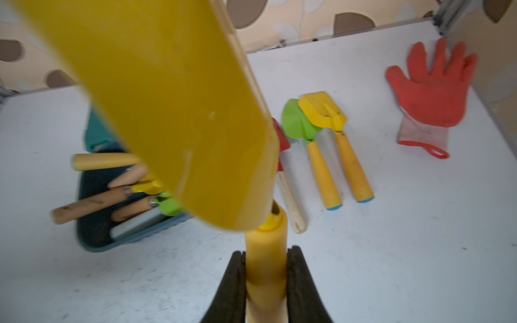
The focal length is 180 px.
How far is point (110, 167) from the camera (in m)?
0.311
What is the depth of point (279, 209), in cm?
8.1
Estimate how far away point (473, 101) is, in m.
0.311
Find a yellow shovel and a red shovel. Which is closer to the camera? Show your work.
Yellow shovel: pixel (322, 111), depth ~ 32.1 cm
Red shovel: pixel (299, 222), depth ~ 27.4 cm
Comparison: 27.4 < 32.1
Closer to the camera: red shovel
